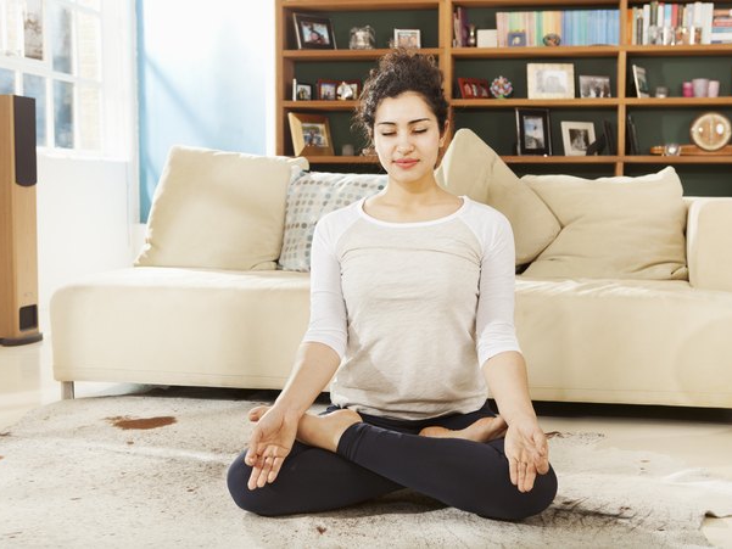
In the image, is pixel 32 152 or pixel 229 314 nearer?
pixel 229 314

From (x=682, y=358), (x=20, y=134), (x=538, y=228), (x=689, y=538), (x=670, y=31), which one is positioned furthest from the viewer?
(x=670, y=31)

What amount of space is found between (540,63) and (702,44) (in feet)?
2.86

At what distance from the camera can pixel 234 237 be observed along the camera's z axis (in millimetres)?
3518

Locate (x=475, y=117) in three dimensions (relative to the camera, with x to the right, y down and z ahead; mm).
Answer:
(646, -926, 5961)

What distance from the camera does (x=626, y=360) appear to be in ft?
9.20

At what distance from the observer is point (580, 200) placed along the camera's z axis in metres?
3.40

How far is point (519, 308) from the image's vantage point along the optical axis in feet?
9.39

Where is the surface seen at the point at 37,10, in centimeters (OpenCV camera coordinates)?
(-173, -139, 533)

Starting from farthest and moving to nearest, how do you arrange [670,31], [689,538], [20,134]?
[670,31] → [20,134] → [689,538]

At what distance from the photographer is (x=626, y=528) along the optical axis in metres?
1.87

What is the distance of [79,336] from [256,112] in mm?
3243

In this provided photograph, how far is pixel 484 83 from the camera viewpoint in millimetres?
5789

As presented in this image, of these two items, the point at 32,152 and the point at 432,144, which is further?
the point at 32,152

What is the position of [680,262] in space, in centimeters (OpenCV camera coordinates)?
(101, -4, 324)

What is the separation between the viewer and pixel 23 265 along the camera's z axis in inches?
171

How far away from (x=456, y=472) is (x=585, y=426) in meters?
1.11

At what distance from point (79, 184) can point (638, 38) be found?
3.19 meters

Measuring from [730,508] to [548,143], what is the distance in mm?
3934

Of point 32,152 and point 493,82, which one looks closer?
point 32,152

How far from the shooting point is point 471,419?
196 cm

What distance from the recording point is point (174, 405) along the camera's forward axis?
302 cm

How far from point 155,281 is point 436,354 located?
145 centimetres
